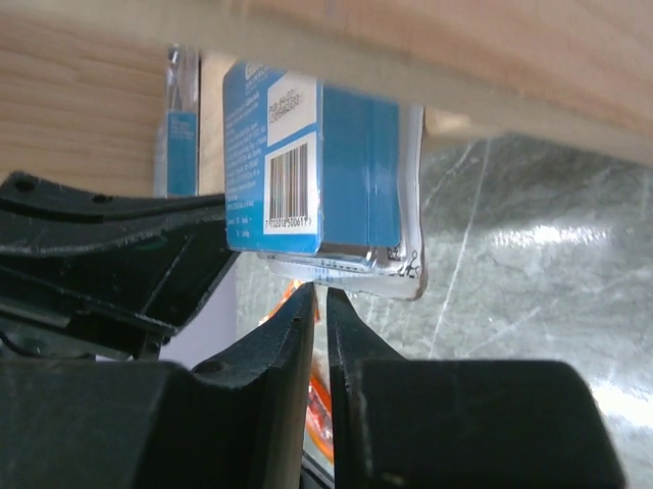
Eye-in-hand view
Input: Using depth, how far is point (x=502, y=340) from point (x=92, y=282)?
Output: They're about 288 mm apart.
Input: Please estimate how far point (x=242, y=415) lies from point (x=34, y=25).
Output: Somewhere around 420 mm.
Input: Judging by depth only, is point (x=448, y=245) nearer to the viewer than point (x=242, y=415)?
Output: No.
Input: What depth does the camera see point (x=34, y=25) at?
Output: It's about 335 mm away.
Input: Find how much deeper point (x=502, y=340) is than point (x=104, y=240) in this image.
Output: Point (x=502, y=340) is farther by 147 mm.
Input: Okay, point (x=92, y=282) versus point (x=291, y=160): which one's closer to the camera?
Output: That's point (x=291, y=160).
